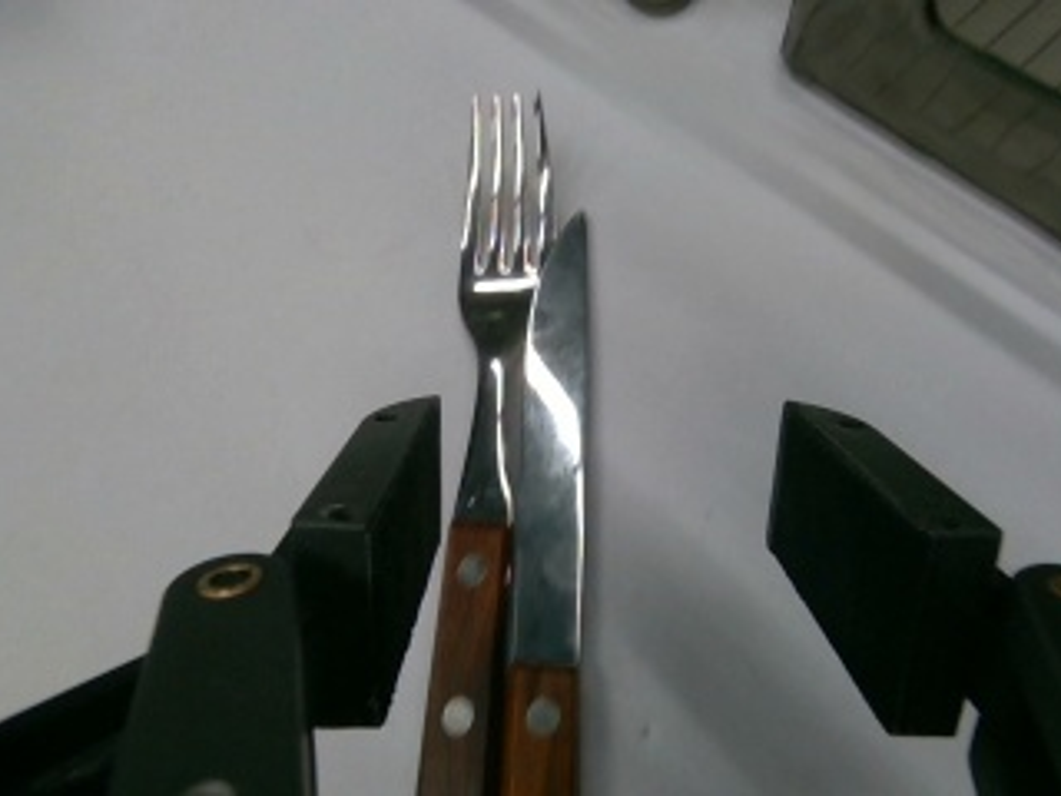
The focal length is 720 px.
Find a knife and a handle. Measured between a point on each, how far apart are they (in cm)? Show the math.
Knife: at (548, 522), depth: about 14.8 cm
Handle: at (462, 737), depth: about 13.1 cm
Gap across the image: about 4.0 cm
Depth gap = 14.8 - 13.1 = 1.7 cm
Total distance = sqrt(gap across the image^2 + depth gap^2) = sqrt(4.0^2 + 1.7^2) = 4.3 cm
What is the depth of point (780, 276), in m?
0.170
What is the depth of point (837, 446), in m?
0.085
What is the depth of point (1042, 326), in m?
0.156
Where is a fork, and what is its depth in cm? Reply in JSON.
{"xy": [505, 243], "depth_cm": 18.3}
